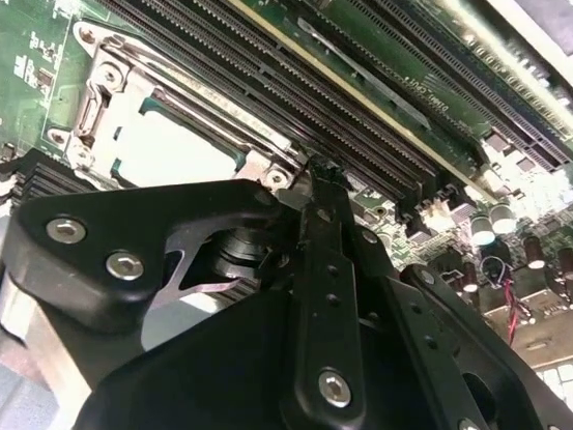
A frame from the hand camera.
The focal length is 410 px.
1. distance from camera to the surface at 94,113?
15.4 centimeters.
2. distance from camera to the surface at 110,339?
6.9 centimeters.
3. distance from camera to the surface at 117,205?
8.3 centimeters.
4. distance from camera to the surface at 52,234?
6.9 centimeters.
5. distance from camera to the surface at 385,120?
13.2 centimeters.
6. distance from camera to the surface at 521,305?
17.3 centimeters.
